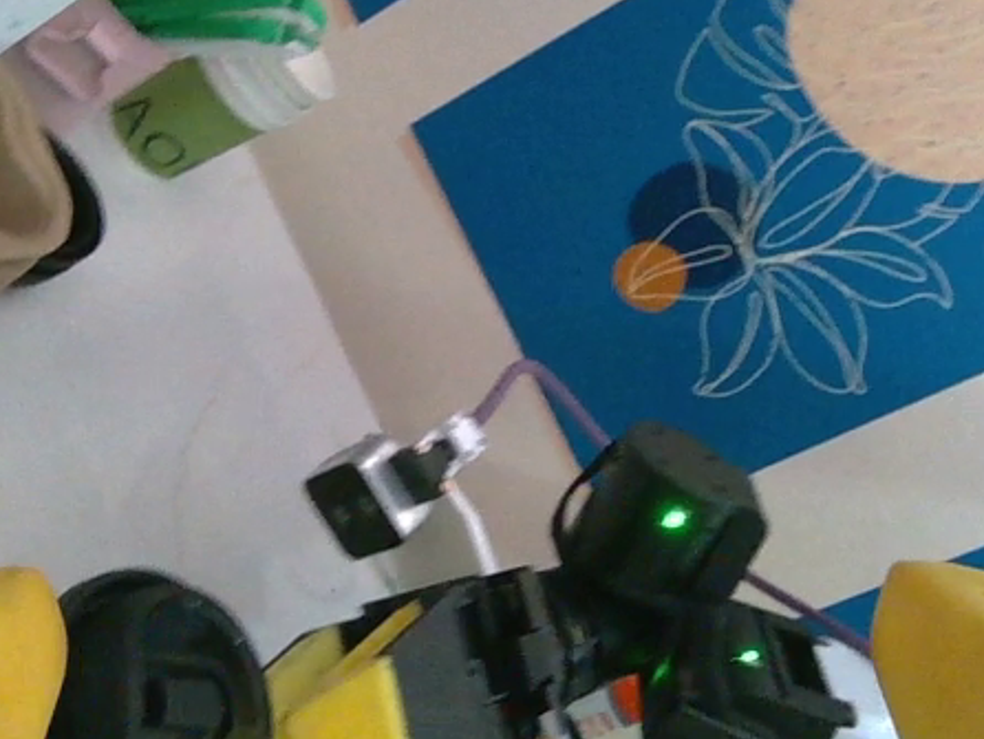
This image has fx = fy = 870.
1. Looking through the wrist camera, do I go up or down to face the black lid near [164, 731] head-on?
down
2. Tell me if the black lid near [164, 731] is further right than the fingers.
nope
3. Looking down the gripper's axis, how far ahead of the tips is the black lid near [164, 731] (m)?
around 0.083 m
